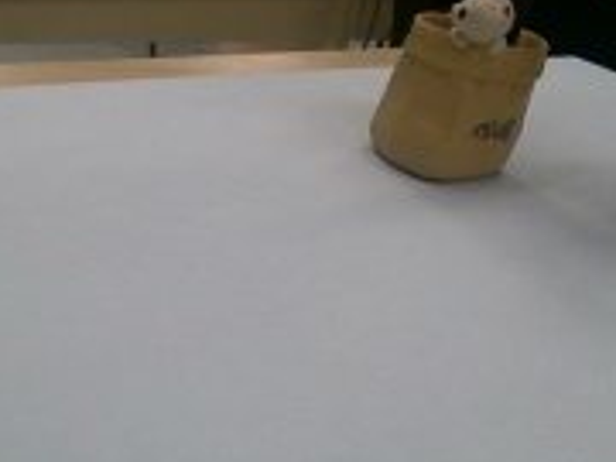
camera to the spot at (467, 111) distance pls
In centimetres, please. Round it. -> I'd estimate 41 cm.
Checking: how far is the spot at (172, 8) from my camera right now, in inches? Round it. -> The camera is 72 in from the spot at (172, 8).
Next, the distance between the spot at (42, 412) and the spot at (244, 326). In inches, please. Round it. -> Roughly 3 in in a straight line.
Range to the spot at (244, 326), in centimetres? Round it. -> It's roughly 27 cm from the lens.
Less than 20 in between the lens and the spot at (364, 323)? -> Yep.
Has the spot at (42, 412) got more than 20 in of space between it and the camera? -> Nope.
